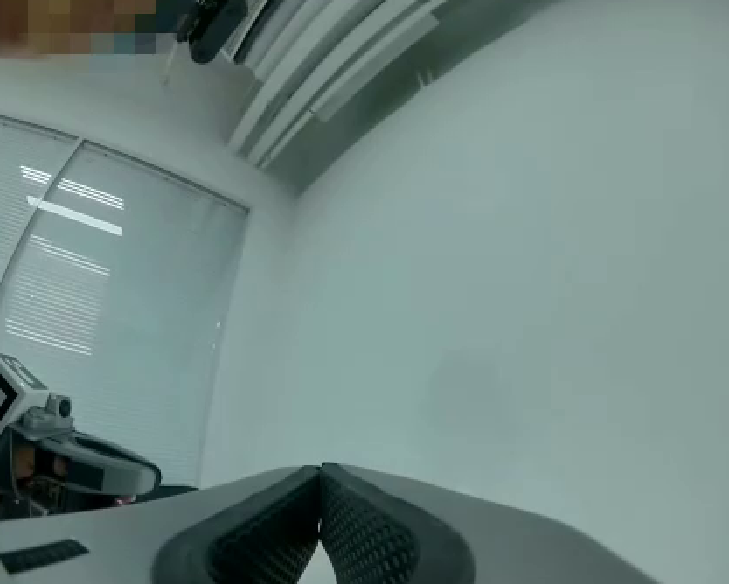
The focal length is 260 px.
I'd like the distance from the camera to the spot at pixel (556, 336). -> 48.6 centimeters
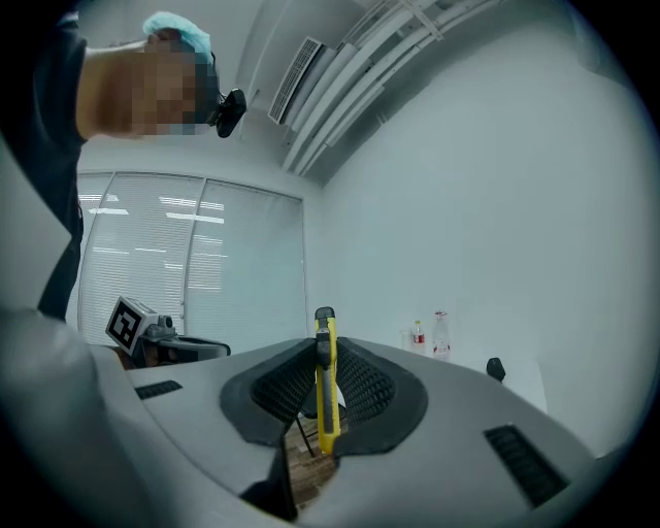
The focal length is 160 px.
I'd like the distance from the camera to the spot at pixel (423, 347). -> 77.5 centimeters
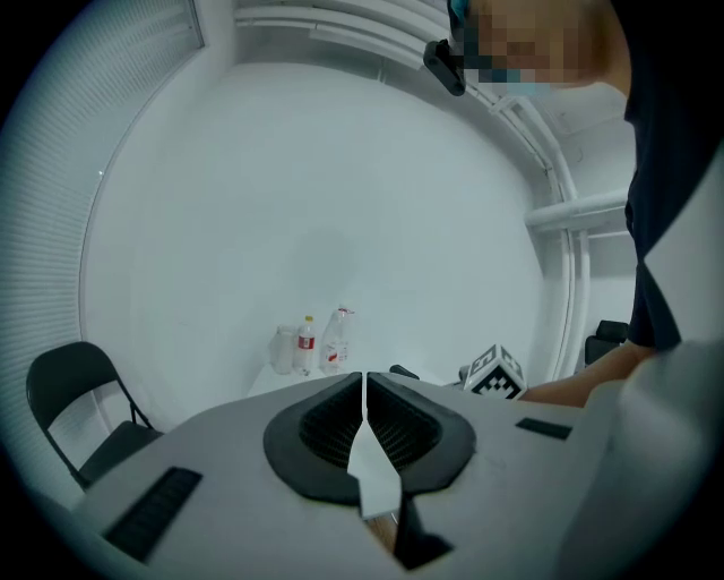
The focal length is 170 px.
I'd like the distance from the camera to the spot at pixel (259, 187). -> 61.5 centimeters
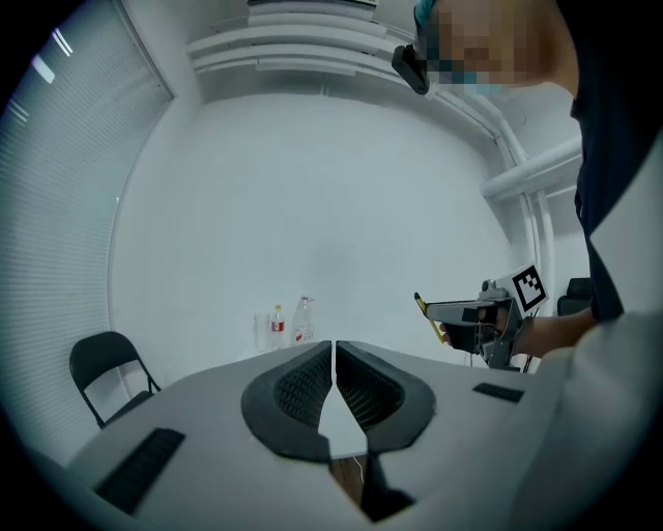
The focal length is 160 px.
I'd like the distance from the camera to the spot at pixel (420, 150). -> 104.7 centimeters
